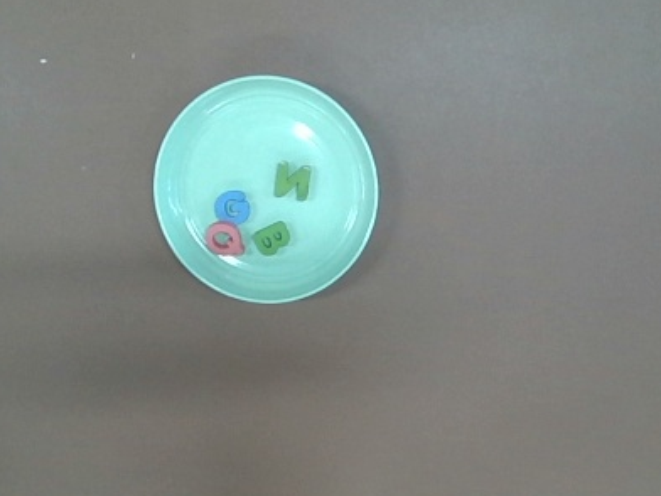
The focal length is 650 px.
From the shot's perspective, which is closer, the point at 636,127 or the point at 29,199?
the point at 636,127

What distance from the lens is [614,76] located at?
1.875ft

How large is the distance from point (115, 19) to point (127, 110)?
77 millimetres

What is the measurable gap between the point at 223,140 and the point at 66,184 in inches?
6.09

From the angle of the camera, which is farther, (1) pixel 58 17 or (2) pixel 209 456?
(2) pixel 209 456

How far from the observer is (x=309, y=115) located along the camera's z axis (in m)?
0.584

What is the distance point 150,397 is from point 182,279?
4.99 inches

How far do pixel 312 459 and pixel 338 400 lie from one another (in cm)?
6.9

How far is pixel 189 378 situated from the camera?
63.7 cm

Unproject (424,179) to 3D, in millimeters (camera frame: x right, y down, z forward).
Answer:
(84, -60, 595)

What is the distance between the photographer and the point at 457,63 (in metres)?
0.578

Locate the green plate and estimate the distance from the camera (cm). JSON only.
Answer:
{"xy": [218, 135], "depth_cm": 59.3}

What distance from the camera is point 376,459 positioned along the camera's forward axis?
639 mm

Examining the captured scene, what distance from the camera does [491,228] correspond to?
23.53 inches

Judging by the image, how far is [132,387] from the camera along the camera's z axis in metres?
0.642

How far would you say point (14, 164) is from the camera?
61.3cm

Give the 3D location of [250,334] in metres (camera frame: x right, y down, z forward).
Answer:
(-0.077, 0.084, 0.626)

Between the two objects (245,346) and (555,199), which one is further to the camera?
(245,346)
